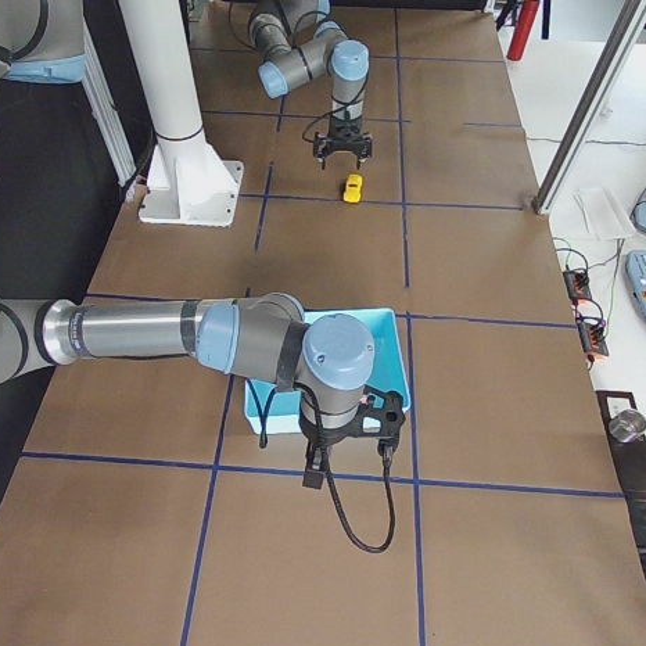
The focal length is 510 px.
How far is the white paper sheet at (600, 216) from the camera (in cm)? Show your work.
Endpoints: (586, 226), (614, 205)
Actual size: about 11.4 cm
Size in the image = sqrt((614 - 586)^2 + (226 - 205)^2) = 35 px
Distance = focal length * actual size / size in the image = 510 * 11.4 / 35 = 166.1 cm
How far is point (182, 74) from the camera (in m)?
1.157
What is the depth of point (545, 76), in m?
2.047
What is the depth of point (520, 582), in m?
0.905
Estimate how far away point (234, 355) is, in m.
0.551
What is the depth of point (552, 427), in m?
1.072
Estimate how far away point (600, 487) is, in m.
0.999
